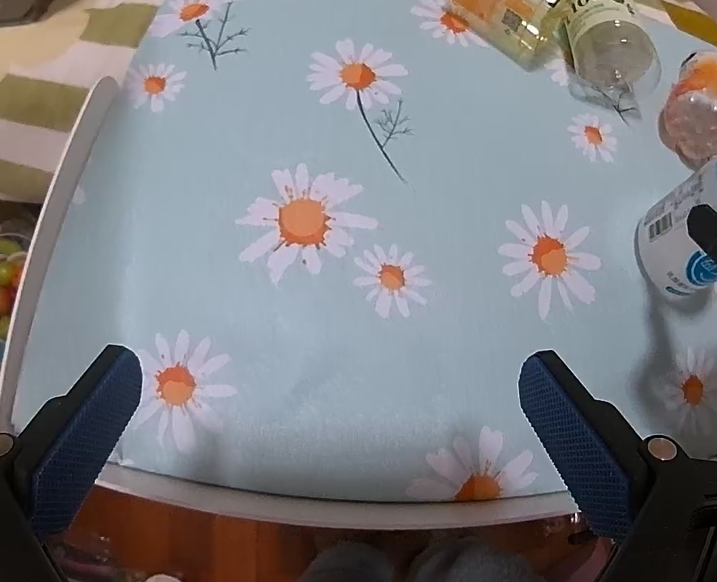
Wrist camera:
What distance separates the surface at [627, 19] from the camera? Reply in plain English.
In camera coordinates, the surface at [627, 19] has a depth of 22 cm.
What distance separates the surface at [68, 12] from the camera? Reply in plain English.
In camera coordinates, the surface at [68, 12] has a depth of 47 cm.
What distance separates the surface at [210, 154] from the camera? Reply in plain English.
In camera coordinates, the surface at [210, 154] has a depth of 22 cm.
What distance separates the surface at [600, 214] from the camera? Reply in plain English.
In camera coordinates, the surface at [600, 214] has a depth of 24 cm.
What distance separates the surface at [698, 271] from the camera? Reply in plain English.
In camera coordinates, the surface at [698, 271] has a depth of 19 cm.
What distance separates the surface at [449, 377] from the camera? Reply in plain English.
In camera coordinates, the surface at [449, 377] has a depth of 21 cm.
